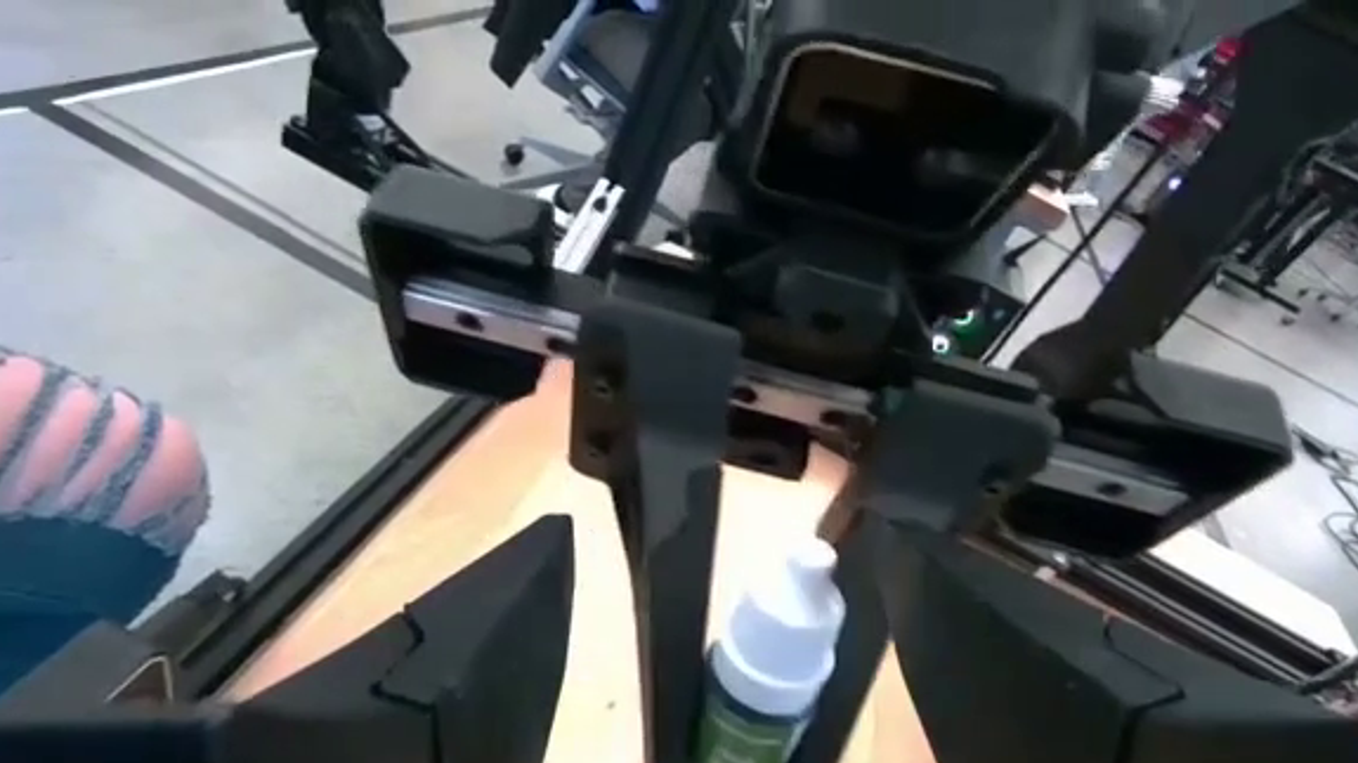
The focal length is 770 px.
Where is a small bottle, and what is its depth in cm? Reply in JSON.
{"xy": [771, 662], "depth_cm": 10.9}
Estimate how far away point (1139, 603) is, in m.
0.596
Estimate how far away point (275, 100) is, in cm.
237.6
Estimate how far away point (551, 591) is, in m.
0.089
